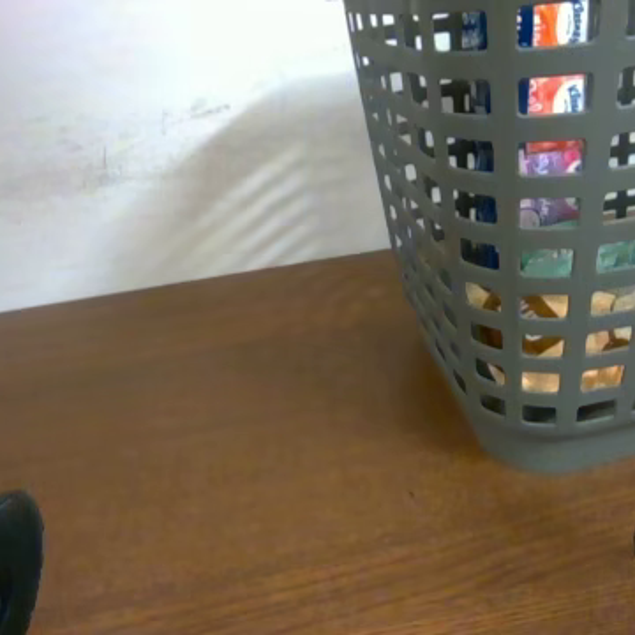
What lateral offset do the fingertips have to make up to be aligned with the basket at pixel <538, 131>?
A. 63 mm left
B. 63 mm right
B

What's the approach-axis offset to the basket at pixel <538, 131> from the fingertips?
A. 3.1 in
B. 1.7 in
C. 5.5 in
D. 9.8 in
C

